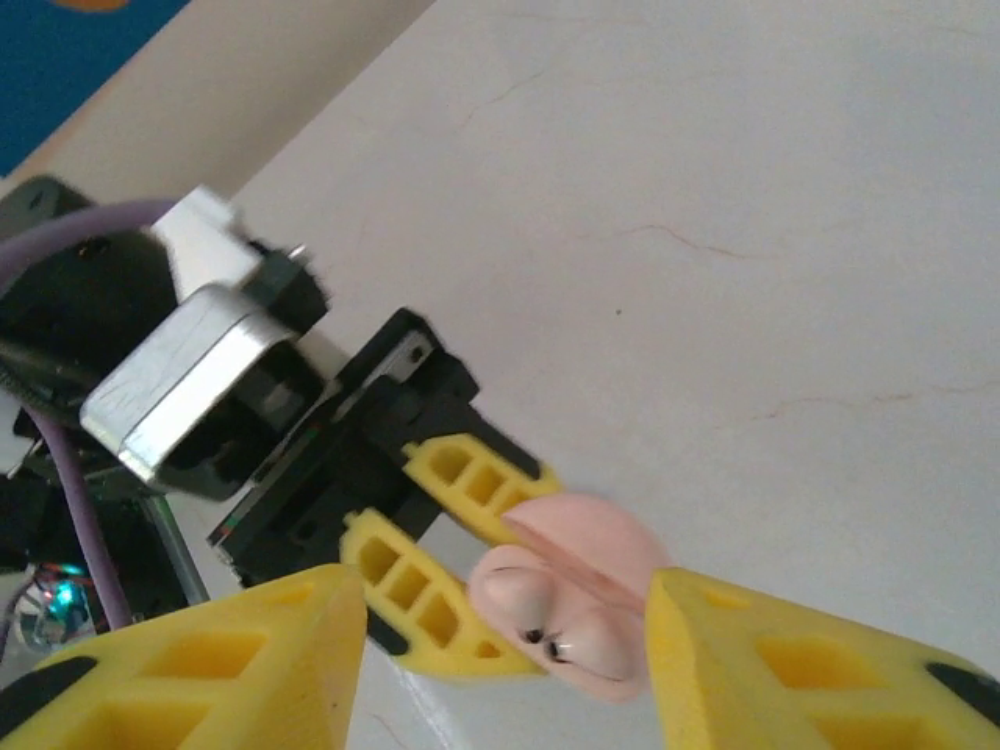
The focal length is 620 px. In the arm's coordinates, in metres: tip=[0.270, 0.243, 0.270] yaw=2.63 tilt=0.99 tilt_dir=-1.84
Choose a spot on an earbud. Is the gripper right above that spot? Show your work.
Earbud: pixel (519, 592)
Where the gripper would land: (590, 627)
Offset right in the image ≈ -0.016 m
Offset up in the image ≈ 0.007 m
Image right, in the arm's axes = (cos(yaw), sin(yaw)) = (cos(2.63), sin(2.63)) = (-0.872, 0.490)
Image up, in the arm's axes = (-sin(yaw), cos(yaw)) = (-0.490, -0.872)
Move = offset right × image right + offset up × image up = -0.016 × (-0.872, 0.490) + 0.007 × (-0.490, -0.872) = (0.011, -0.014) m
Goal = tip + move = (0.270, 0.243) + (0.011, -0.014) = (0.281, 0.229) m
Length of the move = √(0.011² + (-0.014)²) = 0.018 m
Lined up (within 0.02 m)? 0.018 < 0.02, so yes
